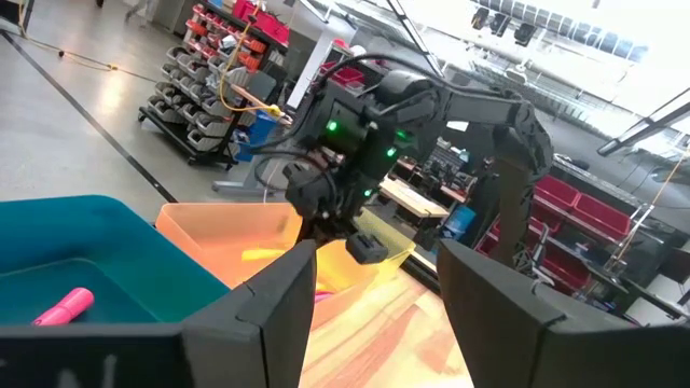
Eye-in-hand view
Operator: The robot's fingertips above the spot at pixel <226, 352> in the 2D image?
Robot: yes
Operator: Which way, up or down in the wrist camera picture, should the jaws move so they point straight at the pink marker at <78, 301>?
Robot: down
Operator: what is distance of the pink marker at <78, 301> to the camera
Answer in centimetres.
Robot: 26.6 cm
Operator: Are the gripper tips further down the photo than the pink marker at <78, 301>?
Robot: no
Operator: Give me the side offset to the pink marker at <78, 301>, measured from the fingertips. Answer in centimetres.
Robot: left by 21.9 cm
